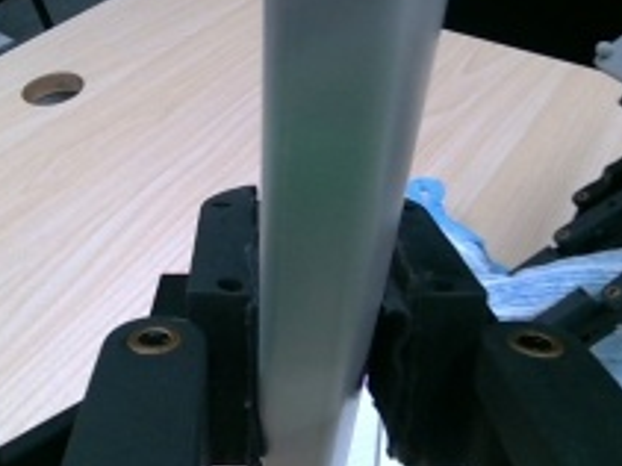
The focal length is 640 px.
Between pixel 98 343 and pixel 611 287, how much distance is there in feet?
0.770

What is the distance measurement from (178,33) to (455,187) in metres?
0.294

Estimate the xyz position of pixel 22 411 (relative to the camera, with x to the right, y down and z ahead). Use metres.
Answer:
(-0.135, 0.083, 0.290)

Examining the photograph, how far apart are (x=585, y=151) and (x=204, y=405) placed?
42.1cm

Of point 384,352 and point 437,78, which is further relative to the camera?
point 437,78

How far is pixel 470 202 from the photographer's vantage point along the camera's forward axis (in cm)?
40.0

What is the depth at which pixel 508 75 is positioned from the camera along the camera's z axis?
500 millimetres

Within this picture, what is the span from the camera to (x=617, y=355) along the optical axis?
11.75 inches

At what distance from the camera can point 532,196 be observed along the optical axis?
403 millimetres

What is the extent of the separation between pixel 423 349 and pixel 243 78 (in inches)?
17.63

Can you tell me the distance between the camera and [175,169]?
41.8 cm

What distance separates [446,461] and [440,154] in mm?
361

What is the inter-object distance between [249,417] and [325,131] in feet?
0.138

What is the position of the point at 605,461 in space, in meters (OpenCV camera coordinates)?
(0.025, 0.020, 0.058)

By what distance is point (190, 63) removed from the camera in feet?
1.692

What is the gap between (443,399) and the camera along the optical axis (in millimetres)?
83

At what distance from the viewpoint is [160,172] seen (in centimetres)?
41.7

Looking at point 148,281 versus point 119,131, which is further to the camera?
point 119,131

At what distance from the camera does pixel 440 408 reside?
83mm

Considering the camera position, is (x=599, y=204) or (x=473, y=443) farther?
(x=599, y=204)

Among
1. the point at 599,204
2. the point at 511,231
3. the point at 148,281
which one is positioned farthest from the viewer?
the point at 511,231

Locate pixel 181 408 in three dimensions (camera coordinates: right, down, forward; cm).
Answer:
(-1.3, 1.7, 6.2)

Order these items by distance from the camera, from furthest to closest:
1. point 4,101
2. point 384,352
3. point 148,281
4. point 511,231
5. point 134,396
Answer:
point 4,101, point 511,231, point 148,281, point 384,352, point 134,396
